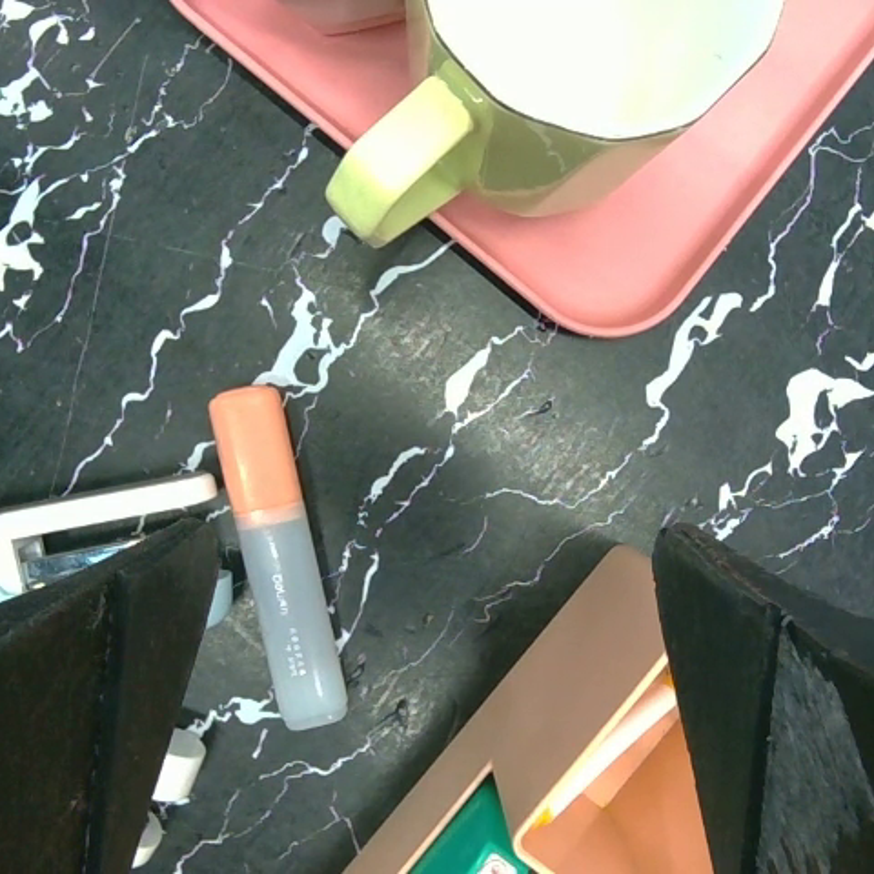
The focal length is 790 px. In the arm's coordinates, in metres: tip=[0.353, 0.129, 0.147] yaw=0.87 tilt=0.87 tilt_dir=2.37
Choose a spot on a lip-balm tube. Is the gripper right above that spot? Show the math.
Lip-balm tube: pixel (263, 490)
Spot straight below the gripper: (416, 491)
Error right in the picture ≈ -0.051 m
Error up in the picture ≈ 0.003 m
Picture right, in the arm's axes = (cos(yaw), sin(yaw)) = (cos(0.87), sin(0.87)) = (0.645, 0.764)
Picture up, in the arm's axes = (-sin(yaw), cos(yaw)) = (-0.764, 0.645)
Move = error right * picture right + error up * picture up = -0.051 * (0.645, 0.764) + 0.003 * (-0.764, 0.645) = (-0.035, -0.037) m
New position = tip + move = (0.353, 0.129) + (-0.035, -0.037) = (0.318, 0.092) m
Length of the move = sqrt((-0.035)^2 + (-0.037)^2) = 0.051 m
Lined up (within 0.02 m)? 0.051 >= 0.02, so no
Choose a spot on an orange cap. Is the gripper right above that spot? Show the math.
Orange cap: pixel (252, 437)
Spot straight below the gripper: (416, 491)
Error right in the picture ≈ -0.054 m
Error up in the picture ≈ 0.020 m
Picture right, in the arm's axes = (cos(yaw), sin(yaw)) = (cos(0.87), sin(0.87)) = (0.645, 0.764)
Picture up, in the arm's axes = (-sin(yaw), cos(yaw)) = (-0.764, 0.645)
Move = error right * picture right + error up * picture up = -0.054 * (0.645, 0.764) + 0.020 * (-0.764, 0.645) = (-0.050, -0.028) m
New position = tip + move = (0.353, 0.129) + (-0.050, -0.028) = (0.303, 0.101) m
Length of the move = sqrt((-0.050)^2 + (-0.028)^2) = 0.057 m
Lined up (within 0.02 m)? 0.057 >= 0.02, so no
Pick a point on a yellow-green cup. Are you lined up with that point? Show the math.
Yellow-green cup: pixel (569, 82)
Spot straight below the gripper: (416, 491)
Error right in the picture ≈ 0.031 m
Error up in the picture ≈ 0.094 m
Picture right, in the arm's axes = (cos(yaw), sin(yaw)) = (cos(0.87), sin(0.87)) = (0.645, 0.764)
Picture up, in the arm's axes = (-sin(yaw), cos(yaw)) = (-0.764, 0.645)
Move = error right * picture right + error up * picture up = 0.031 * (0.645, 0.764) + 0.094 * (-0.764, 0.645) = (-0.052, 0.084) m
New position = tip + move = (0.353, 0.129) + (-0.052, 0.084) = (0.301, 0.213) m
Length of the move = sqrt((-0.052)^2 + 0.084^2) = 0.099 m
Lined up (within 0.02 m)? 0.099 >= 0.02, so no
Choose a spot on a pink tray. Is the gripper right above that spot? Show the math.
Pink tray: pixel (607, 264)
Spot straight below the gripper: (416, 491)
Error right in the picture ≈ 0.069 m
Error up in the picture ≈ 0.080 m
Picture right, in the arm's axes = (cos(yaw), sin(yaw)) = (cos(0.87), sin(0.87)) = (0.645, 0.764)
Picture up, in the arm's axes = (-sin(yaw), cos(yaw)) = (-0.764, 0.645)
Move = error right * picture right + error up * picture up = 0.069 * (0.645, 0.764) + 0.080 * (-0.764, 0.645) = (-0.017, 0.104) m
New position = tip + move = (0.353, 0.129) + (-0.017, 0.104) = (0.336, 0.233) m
Length of the move = sqrt((-0.017)^2 + 0.104^2) = 0.105 m
Lined up (within 0.02 m)? 0.105 >= 0.02, so no
